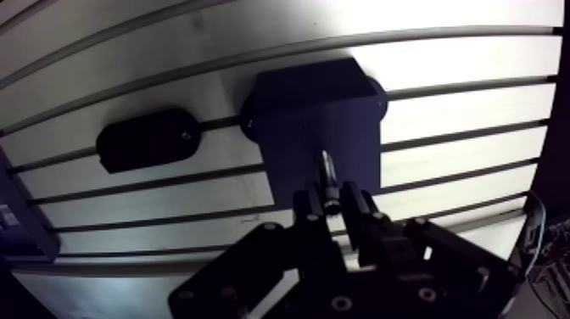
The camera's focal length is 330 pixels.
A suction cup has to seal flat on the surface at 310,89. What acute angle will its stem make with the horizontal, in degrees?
2
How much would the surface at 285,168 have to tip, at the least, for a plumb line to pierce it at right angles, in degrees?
0
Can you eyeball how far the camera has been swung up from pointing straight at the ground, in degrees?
34
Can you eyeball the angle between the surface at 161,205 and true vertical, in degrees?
90
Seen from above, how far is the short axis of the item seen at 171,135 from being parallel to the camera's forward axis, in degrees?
8
